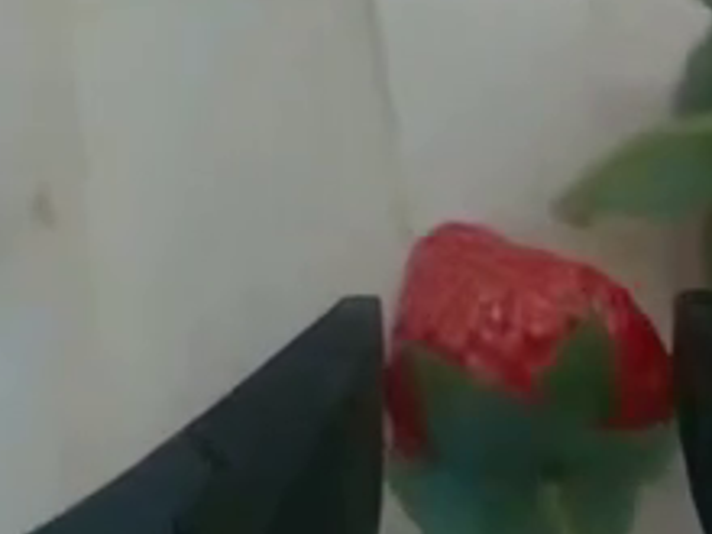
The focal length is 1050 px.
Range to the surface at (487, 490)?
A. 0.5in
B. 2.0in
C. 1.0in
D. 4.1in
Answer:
D
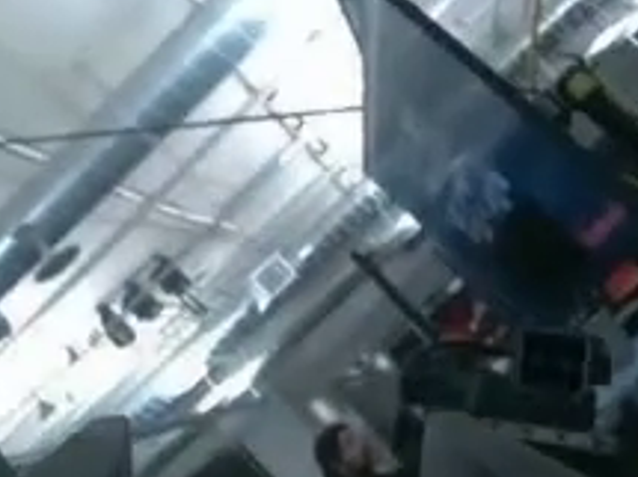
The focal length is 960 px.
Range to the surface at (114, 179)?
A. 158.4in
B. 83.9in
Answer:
A
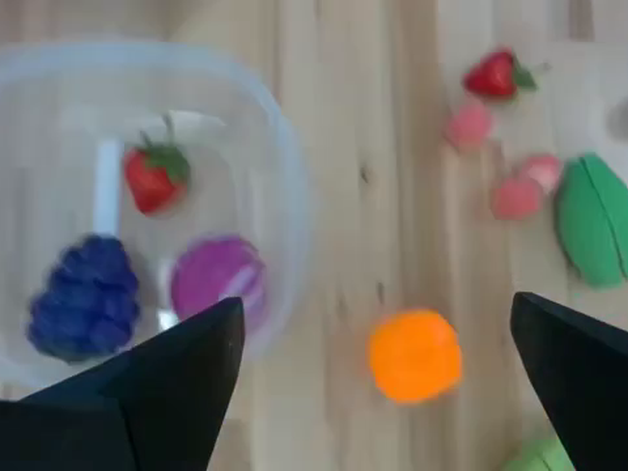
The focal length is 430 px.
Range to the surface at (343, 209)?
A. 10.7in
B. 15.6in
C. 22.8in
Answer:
A
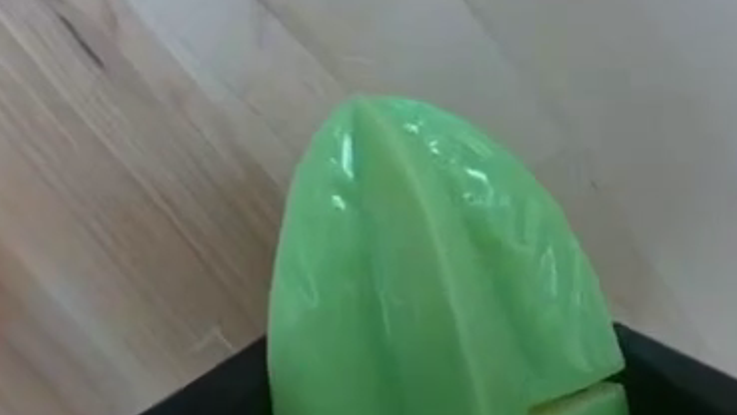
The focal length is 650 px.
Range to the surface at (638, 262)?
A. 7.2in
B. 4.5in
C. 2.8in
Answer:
B
